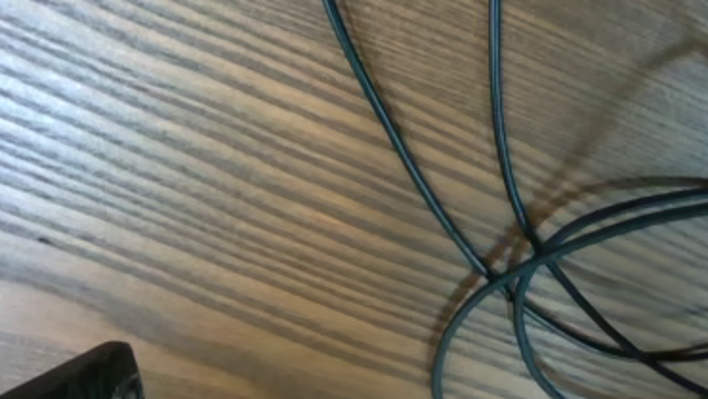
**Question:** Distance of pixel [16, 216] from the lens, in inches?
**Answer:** Maybe 8.8 inches.

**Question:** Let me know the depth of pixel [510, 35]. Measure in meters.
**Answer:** The camera is 0.181 meters from pixel [510, 35].

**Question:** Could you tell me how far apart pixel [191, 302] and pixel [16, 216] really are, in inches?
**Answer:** Just about 2.5 inches.

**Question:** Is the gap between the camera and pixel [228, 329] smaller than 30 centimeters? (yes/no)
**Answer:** Yes.

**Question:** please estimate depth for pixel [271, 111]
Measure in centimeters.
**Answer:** Somewhere near 19.9 centimeters.

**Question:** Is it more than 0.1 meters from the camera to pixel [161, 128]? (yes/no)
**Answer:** Yes.

